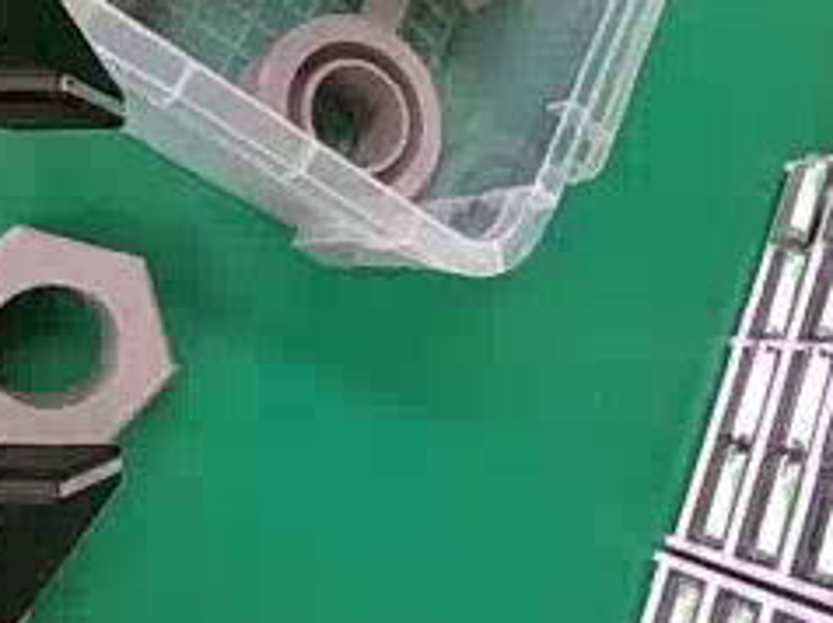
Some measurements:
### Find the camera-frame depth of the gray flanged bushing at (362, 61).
0.376 metres.

